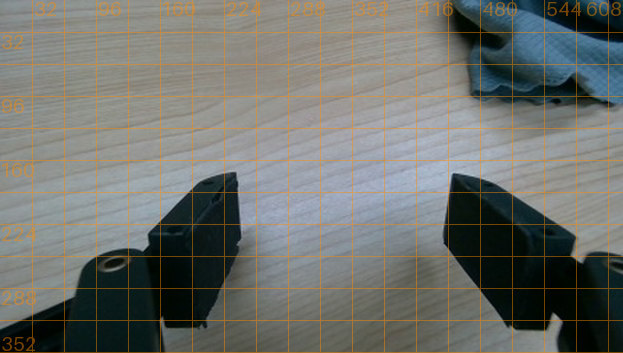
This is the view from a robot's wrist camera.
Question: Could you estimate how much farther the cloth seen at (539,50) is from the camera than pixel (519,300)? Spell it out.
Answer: Seven centimetres

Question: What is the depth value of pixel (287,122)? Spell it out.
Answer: Fourteen centimetres

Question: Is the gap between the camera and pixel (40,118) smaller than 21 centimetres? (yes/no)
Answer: Yes

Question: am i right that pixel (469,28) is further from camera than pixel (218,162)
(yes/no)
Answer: Yes

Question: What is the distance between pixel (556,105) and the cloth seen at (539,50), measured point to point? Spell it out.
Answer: Three centimetres

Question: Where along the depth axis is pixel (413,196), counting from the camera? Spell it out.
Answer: Twelve centimetres

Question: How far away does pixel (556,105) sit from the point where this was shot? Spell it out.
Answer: Fifteen centimetres

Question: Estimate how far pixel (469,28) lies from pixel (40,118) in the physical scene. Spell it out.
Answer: Twenty-one centimetres

